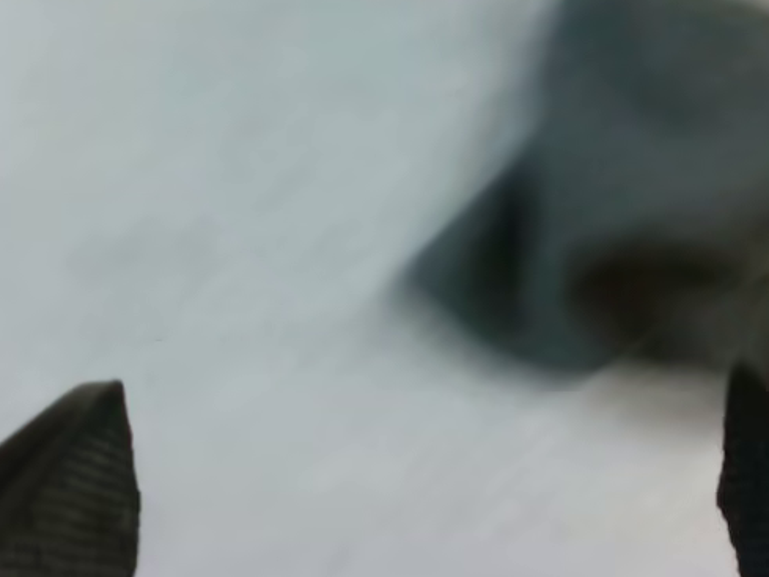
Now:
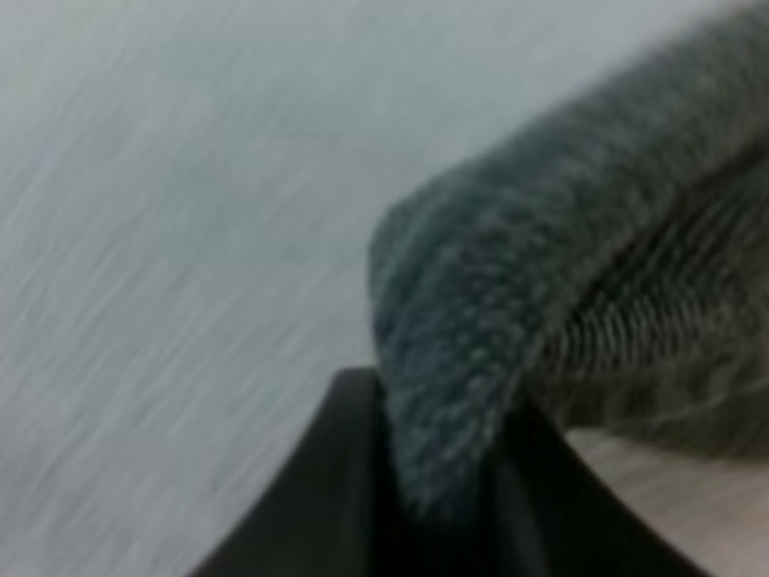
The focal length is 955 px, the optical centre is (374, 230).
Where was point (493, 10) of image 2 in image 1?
[48, 232]
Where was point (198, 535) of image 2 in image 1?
out of view
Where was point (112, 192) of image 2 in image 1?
out of view
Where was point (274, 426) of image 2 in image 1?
out of view
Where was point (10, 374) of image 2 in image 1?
out of view
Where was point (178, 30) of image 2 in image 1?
out of view
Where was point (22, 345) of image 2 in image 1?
out of view
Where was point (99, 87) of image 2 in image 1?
out of view
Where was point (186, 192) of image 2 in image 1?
out of view
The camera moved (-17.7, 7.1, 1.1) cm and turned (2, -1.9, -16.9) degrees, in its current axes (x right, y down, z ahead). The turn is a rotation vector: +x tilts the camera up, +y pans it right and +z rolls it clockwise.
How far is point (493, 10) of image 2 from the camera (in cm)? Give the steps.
Match in image 1: (48, 232)
Lens distortion: small
With the camera's turn undone = (48, 232) rotated by (-2, 1.9, 16.9) degrees = (91, 175)
Disparity in x = 91 - 493 = -402 px
Pixels from centre = 91 - 374 = -283 px
Depth = (focal length * move right - pixels from centre * move ahead) / disparity = (955 * (-17.7) - (-283) * 1.1) / (-402) = (-16903.5 - (-311.3)) / (-402) = -16592.2 / (-402) = 41.3 cm
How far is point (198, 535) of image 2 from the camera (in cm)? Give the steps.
Match in image 1: out of view, so can't triangulate
Estimated depth ~ 34.1 cm
